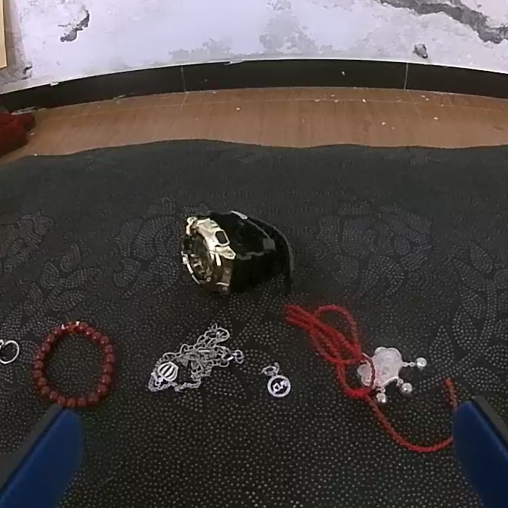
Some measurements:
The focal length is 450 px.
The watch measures 7.6 centimetres across.
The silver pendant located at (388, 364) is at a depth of 26.7 centimetres.
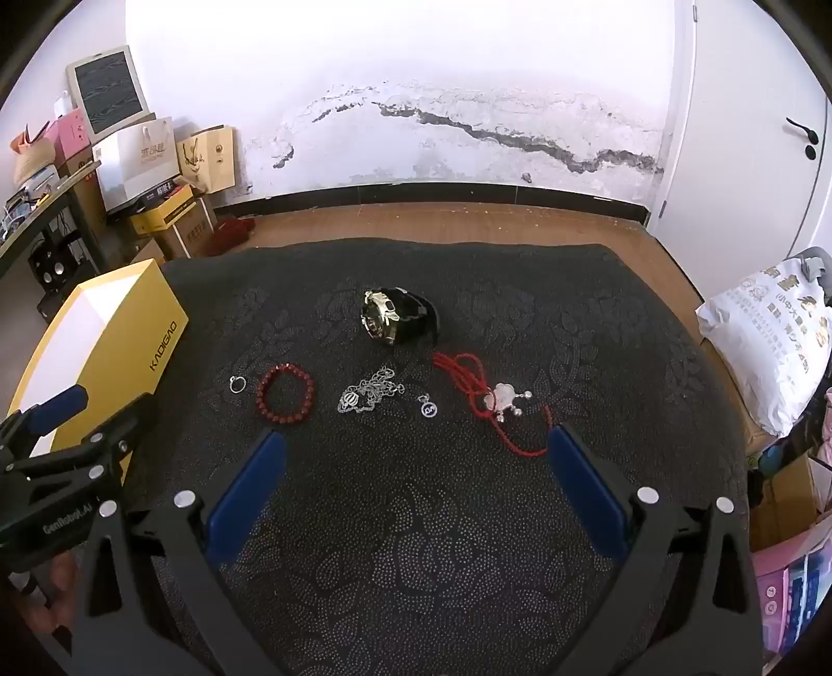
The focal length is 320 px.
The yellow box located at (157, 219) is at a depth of 96.2 centimetres.
